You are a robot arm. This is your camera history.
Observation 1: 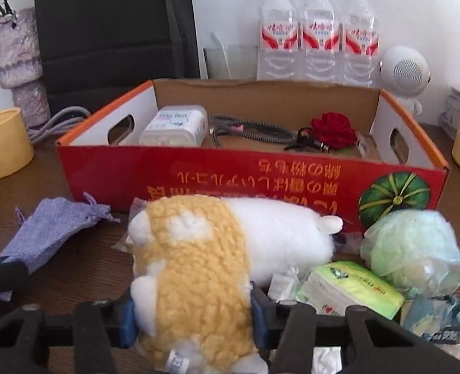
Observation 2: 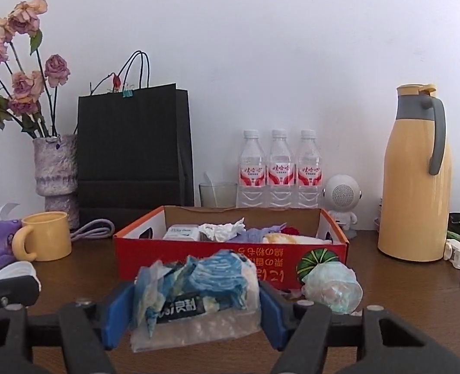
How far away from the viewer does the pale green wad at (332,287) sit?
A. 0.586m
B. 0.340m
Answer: B.
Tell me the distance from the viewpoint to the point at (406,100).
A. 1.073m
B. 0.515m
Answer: B.
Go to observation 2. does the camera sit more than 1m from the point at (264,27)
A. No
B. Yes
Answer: A.
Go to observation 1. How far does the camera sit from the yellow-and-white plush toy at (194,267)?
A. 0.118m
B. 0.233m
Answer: A.
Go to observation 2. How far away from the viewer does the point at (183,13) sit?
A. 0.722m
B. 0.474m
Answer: A.
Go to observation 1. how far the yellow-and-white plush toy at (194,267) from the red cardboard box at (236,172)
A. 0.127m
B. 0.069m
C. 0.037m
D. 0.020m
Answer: A.
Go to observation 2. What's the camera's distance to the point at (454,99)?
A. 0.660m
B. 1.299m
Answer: A.
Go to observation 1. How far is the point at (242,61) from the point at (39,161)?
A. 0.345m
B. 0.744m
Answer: A.
